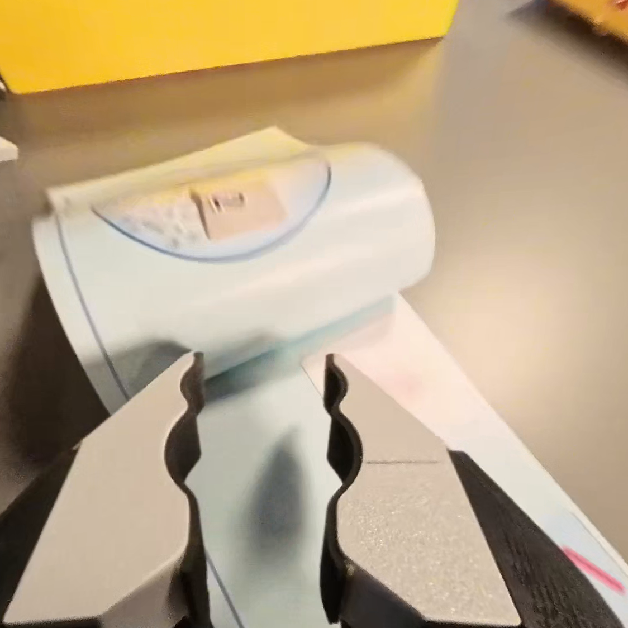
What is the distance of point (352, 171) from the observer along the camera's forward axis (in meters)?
0.173

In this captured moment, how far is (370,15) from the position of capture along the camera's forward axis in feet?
0.983

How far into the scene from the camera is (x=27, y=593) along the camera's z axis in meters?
0.055

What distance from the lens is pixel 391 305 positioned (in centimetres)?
20.2

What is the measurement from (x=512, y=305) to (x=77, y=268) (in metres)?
0.171

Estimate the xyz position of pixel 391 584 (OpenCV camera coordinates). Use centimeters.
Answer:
(1.2, 4.1, 6.2)

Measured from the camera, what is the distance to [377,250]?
168 mm

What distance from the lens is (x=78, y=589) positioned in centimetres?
5.7

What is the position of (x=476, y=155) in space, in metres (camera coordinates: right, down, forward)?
(0.081, -0.076, 0.263)

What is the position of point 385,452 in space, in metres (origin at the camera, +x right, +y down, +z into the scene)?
(0.014, 0.030, 0.091)

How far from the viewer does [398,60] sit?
311 millimetres

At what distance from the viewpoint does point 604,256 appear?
225 millimetres

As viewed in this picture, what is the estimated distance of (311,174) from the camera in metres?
0.169
